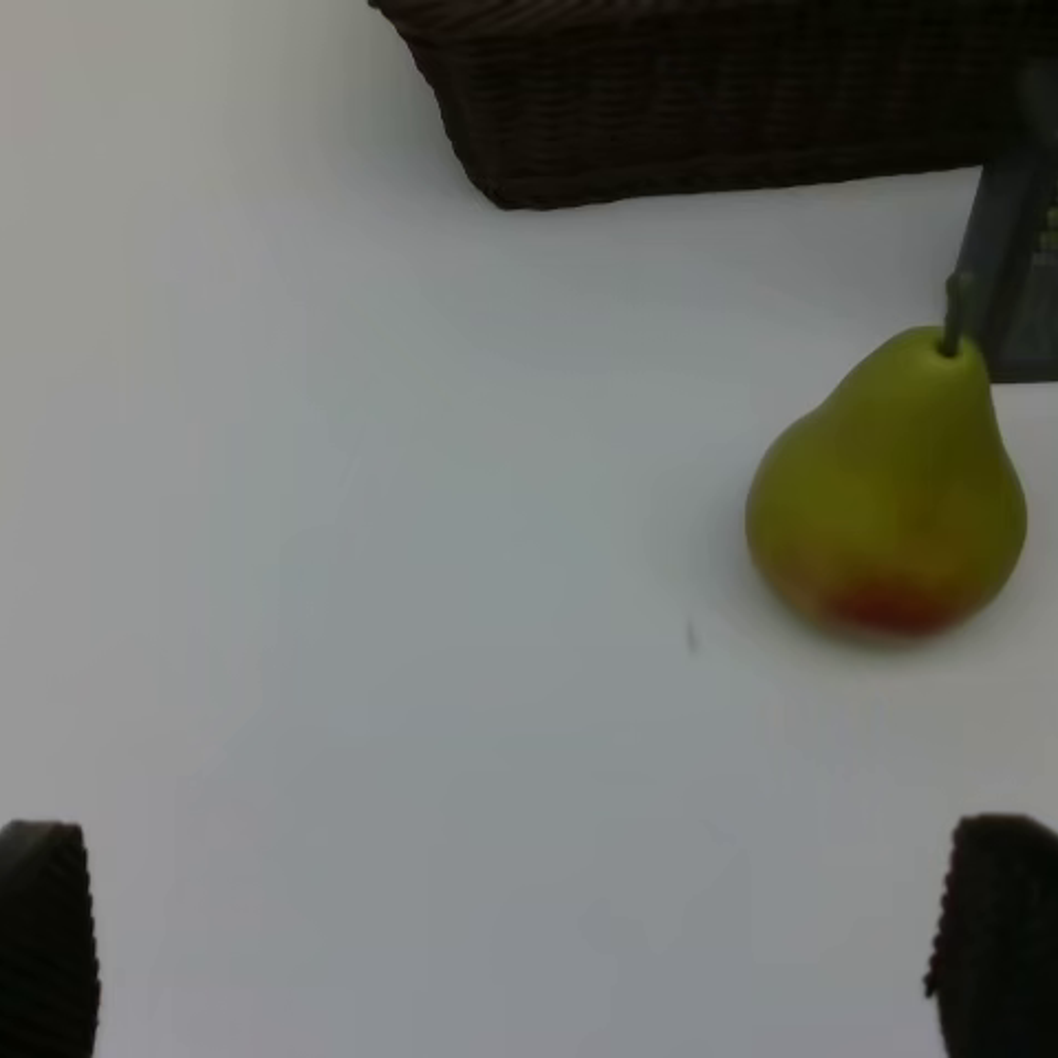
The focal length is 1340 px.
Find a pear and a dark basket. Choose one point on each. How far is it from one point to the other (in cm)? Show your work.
Pear: pixel (889, 512), depth: about 32.9 cm
Dark basket: pixel (574, 100), depth: about 45.3 cm
Gap across the image: about 15.5 cm
Depth gap = 45.3 - 32.9 = 12.4 cm
Straight-line distance = sqrt(gap across the image^2 + depth gap^2) = sqrt(15.5^2 + 12.4^2) = 19.8 cm
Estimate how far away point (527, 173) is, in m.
0.476
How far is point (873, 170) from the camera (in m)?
0.495
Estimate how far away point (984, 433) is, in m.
0.319
